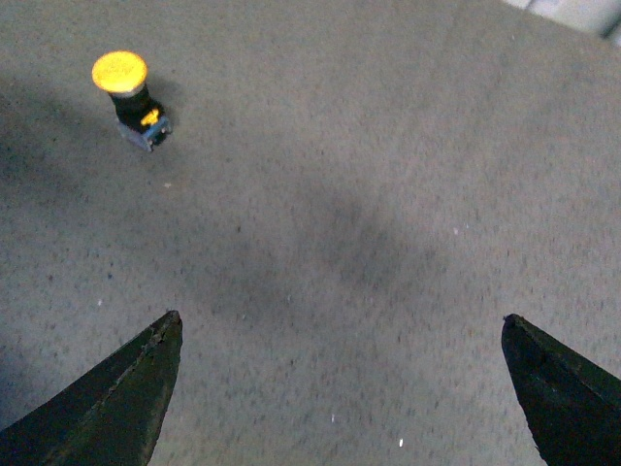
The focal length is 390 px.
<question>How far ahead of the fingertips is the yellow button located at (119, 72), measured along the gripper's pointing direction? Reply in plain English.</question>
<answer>Depth-wise, along the approach, the yellow button located at (119, 72) lies in front of the fingers by 22.1 centimeters.</answer>
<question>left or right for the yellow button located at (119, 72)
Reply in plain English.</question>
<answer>The side of the gripper that the yellow button located at (119, 72) is on is the left.</answer>
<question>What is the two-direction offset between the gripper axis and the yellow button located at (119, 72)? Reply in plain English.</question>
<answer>In the end effector's frame, pointing the fingers straight at the yellow button located at (119, 72) calls for a shift of 14.6 centimeters left and 3.5 centimeters up.</answer>
